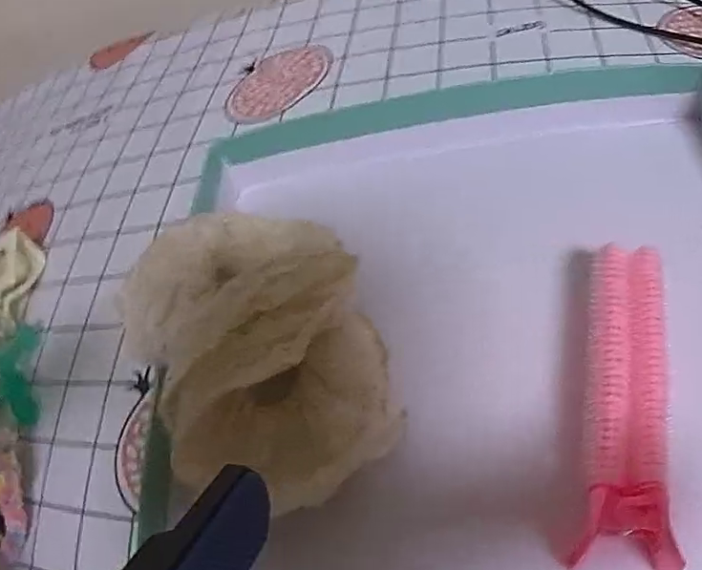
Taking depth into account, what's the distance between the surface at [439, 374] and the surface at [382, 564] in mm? 68 mm
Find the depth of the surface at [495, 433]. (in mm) 181 mm
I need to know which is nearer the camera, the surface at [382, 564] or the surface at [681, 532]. the surface at [681, 532]
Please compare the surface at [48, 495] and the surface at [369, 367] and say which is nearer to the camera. the surface at [369, 367]
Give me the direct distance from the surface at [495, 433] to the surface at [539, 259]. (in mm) 70 mm
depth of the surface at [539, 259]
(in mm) 212 mm
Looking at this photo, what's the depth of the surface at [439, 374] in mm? 199 mm
